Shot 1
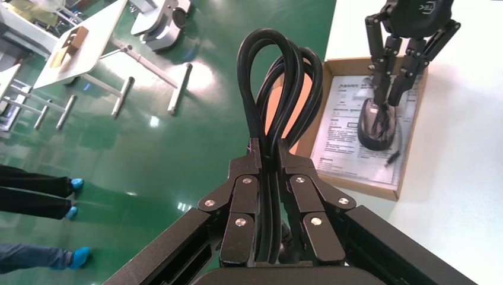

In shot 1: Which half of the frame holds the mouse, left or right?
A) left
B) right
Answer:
B)
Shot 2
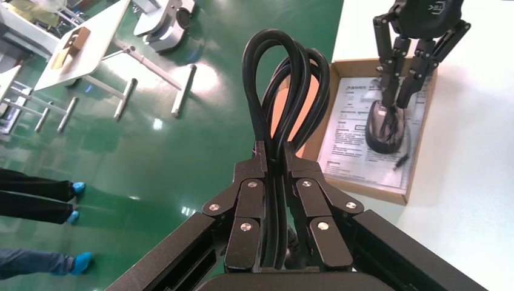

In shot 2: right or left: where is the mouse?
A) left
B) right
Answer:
B)
